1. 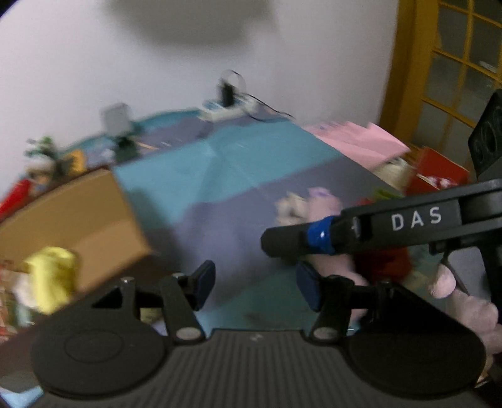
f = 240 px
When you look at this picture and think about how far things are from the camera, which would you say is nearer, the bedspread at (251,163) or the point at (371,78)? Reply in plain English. From the camera's viewpoint, the closer of the bedspread at (251,163) and the point at (371,78) is the bedspread at (251,163).
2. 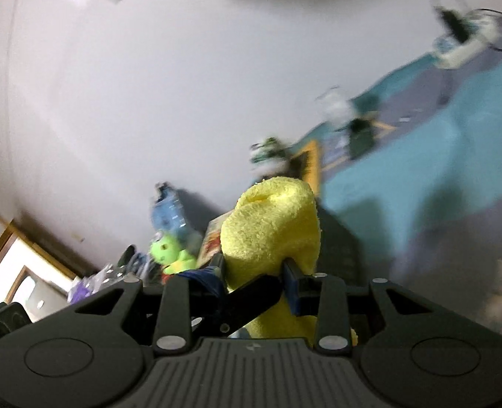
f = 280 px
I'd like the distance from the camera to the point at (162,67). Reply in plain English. From the look of it, the point at (162,67) is 24.9 in from the camera.
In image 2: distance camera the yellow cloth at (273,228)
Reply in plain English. The image puts the yellow cloth at (273,228) at a depth of 5.6 in.
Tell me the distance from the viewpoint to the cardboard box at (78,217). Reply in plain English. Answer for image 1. The camera is separated from the cardboard box at (78,217) by 10.9 in.
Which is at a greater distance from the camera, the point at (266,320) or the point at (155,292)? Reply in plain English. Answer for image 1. Of the two, the point at (266,320) and the point at (155,292), the farther is the point at (266,320).
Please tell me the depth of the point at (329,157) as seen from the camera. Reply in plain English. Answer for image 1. The range from the camera to the point at (329,157) is 19.5 in.
